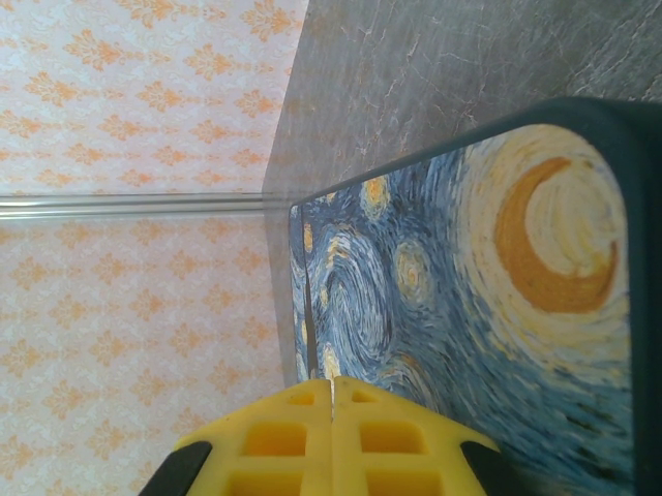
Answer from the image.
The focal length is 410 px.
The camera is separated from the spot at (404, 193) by 94 millimeters.
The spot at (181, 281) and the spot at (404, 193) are 729 millimeters apart.
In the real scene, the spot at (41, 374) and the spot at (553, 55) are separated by 791 millimeters, point to point.
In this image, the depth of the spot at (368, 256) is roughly 114 millimeters.
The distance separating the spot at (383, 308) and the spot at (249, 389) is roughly 675 millimeters.
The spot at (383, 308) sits 108 millimeters from the camera.
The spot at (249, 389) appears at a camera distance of 717 millimeters.
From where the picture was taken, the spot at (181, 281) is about 752 millimeters away.
